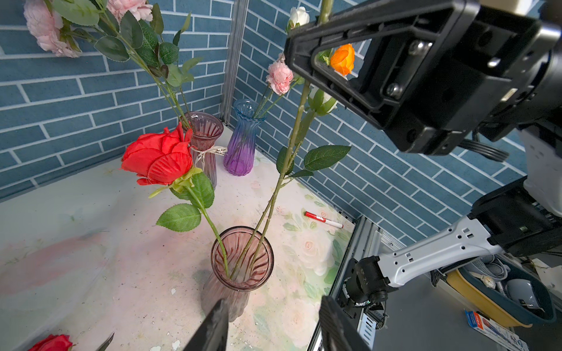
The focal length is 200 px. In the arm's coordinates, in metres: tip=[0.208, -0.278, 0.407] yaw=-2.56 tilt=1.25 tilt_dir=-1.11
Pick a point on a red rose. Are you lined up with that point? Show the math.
Red rose: pixel (157, 156)
Where the gripper would land if lowered vertically: below the picture
Offset right in the picture ≈ -0.098 m
Offset up in the picture ≈ 0.124 m
Picture right, in the arm's axes = (cos(yaw), sin(yaw)) = (cos(-2.56), sin(-2.56)) = (-0.836, -0.549)
Picture up, in the arm's axes = (-sin(yaw), cos(yaw)) = (0.549, -0.836)
Move = offset right × picture right + offset up × picture up = -0.098 × (-0.836, -0.549) + 0.124 × (0.549, -0.836) = (0.150, -0.050) m
New position = tip + move = (0.208, -0.278) + (0.150, -0.050) = (0.358, -0.328) m
Distance to move = √(0.150² + (-0.050)²) = 0.158 m
Lined up (within 0.02 m)? 0.158 ≥ 0.02, so no
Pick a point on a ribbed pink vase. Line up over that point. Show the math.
Ribbed pink vase: pixel (262, 269)
Where the gripper would land if lowered vertically: below the picture
Offset right in the picture ≈ 0.054 m
Offset up in the picture ≈ 0.106 m
Picture right, in the arm's axes = (cos(yaw), sin(yaw)) = (cos(-2.56), sin(-2.56)) = (-0.836, -0.549)
Picture up, in the arm's axes = (-sin(yaw), cos(yaw)) = (0.549, -0.836)
Move = offset right × picture right + offset up × picture up = 0.054 × (-0.836, -0.549) + 0.106 × (0.549, -0.836) = (0.013, -0.118) m
New position = tip + move = (0.208, -0.278) + (0.013, -0.118) = (0.221, -0.396) m
Distance to move = √(0.013² + (-0.118)²) = 0.119 m
Lined up already (within 0.02 m)? 0.119 ≥ 0.02, so no
